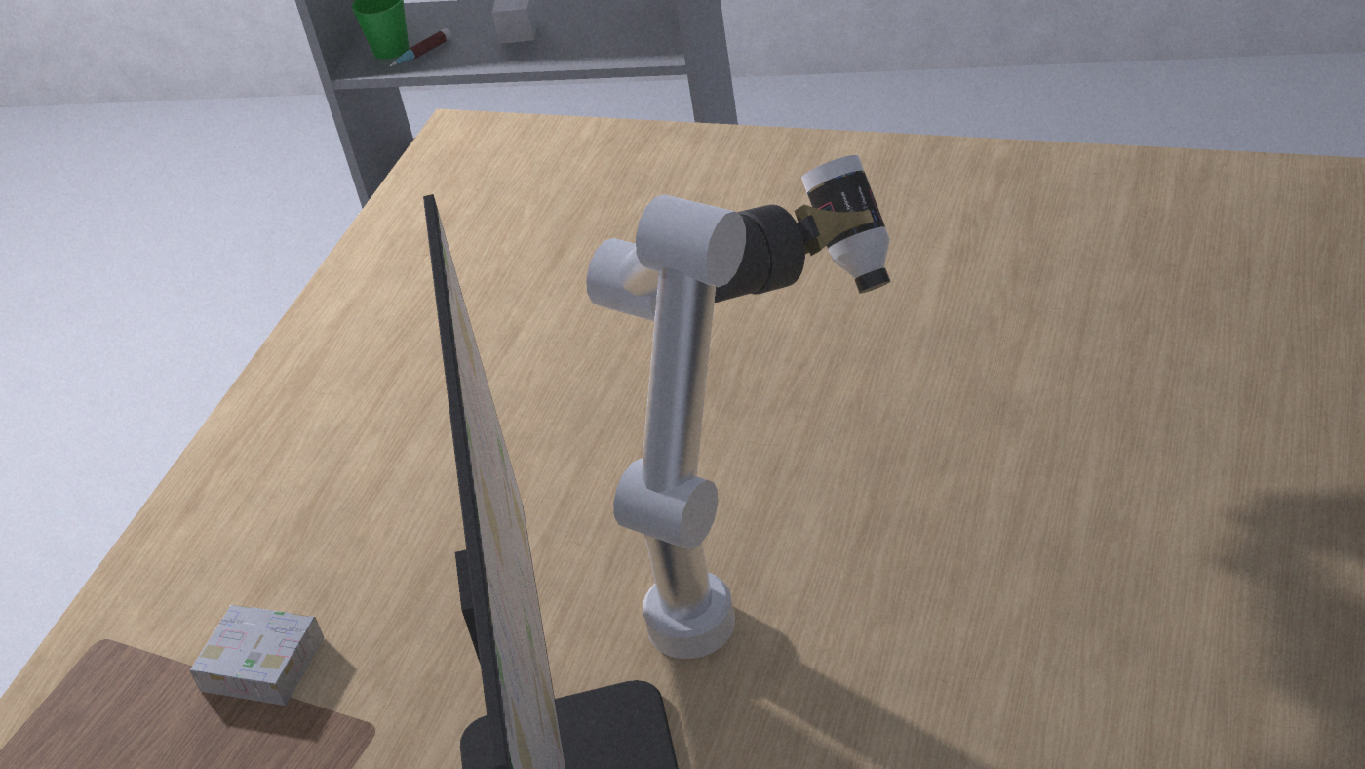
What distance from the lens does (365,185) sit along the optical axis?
260.9cm

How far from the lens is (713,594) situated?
1.431 m

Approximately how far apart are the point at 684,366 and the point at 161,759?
56.7 cm

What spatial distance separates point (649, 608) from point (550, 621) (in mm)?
104

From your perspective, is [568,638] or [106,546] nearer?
[568,638]

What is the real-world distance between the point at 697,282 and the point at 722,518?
13.40 inches

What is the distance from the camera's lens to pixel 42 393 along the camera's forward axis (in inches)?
128.88

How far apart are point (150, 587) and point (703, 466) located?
1.741 ft

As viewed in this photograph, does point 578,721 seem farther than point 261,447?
No

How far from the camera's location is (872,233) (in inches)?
59.06

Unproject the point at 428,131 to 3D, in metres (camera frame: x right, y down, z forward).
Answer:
(-0.320, -0.319, 2.133)

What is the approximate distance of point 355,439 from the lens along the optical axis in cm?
170.3

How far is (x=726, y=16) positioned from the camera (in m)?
3.691

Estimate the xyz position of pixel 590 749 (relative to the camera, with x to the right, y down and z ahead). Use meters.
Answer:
(-0.074, 0.293, 1.359)

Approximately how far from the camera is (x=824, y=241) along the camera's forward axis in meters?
1.450

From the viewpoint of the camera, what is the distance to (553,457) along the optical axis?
5.386ft
